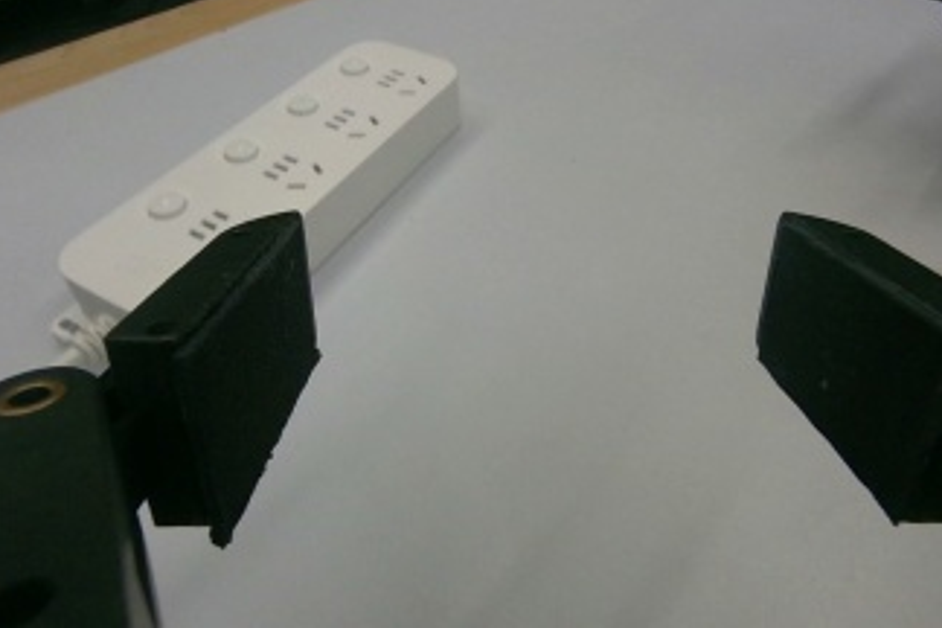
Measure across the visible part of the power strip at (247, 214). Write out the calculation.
Real size ≈ 20.4 cm
Edges: (90, 325), (455, 70)
Size in the image = √((455 − 90)² + (325 − 70)²) = 445 px
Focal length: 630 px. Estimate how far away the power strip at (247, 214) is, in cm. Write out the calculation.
Depth = focal length × real size ÷ size in the image = 630 × 20.4 ÷ 445 = 28.9 cm
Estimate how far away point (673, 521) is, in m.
0.202
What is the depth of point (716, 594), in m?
0.187
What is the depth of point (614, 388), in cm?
23.6
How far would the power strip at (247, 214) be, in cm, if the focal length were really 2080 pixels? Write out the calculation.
Depth = focal length × real size ÷ size in the image = 2080 × 20.4 ÷ 445 = 95.4 cm
